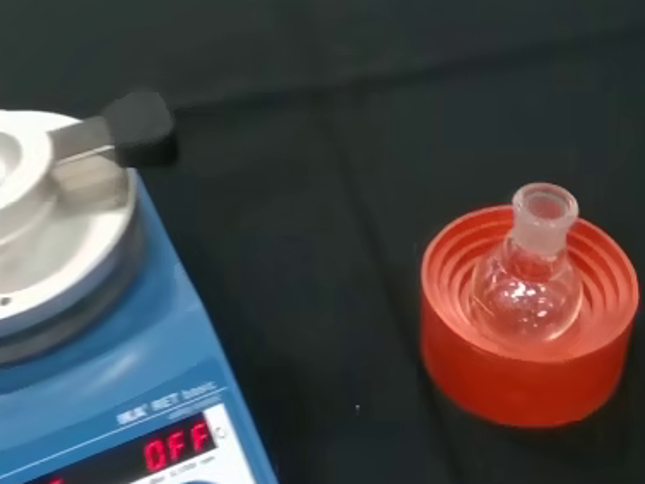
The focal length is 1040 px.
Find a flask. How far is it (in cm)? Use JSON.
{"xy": [531, 288], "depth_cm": 46.4}
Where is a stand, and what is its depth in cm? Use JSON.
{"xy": [520, 390], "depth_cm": 45.9}
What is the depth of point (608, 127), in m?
0.62
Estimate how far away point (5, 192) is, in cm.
45.7
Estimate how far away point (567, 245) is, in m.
0.50
